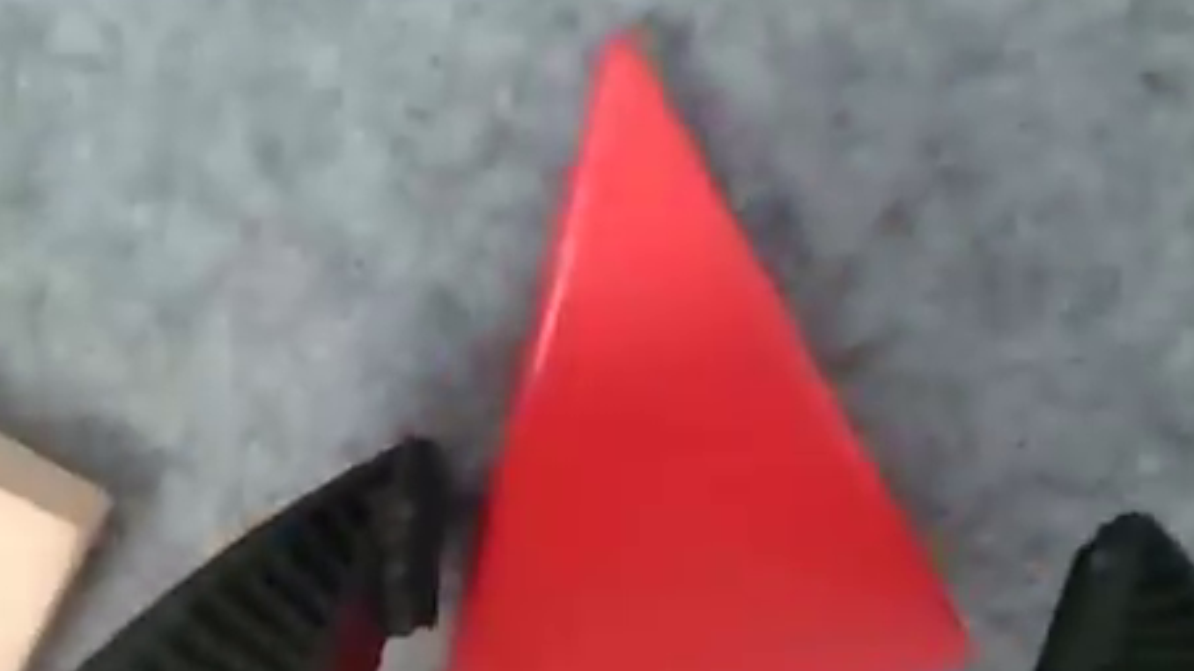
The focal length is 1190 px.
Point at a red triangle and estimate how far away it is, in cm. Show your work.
Pixel: (706, 590)
Edges: (498, 481), (944, 592)
Span in pixels = sqrt((944 - 498)^2 + (592 - 481)^2) = 460 px
Real span ≈ 4.6 cm
Depth = focal length * real span / span in pixels = 1190 * 4.6 / 460 = 11.9 cm
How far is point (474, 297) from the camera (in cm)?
11.1
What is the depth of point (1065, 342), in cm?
11.5
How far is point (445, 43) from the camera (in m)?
0.10
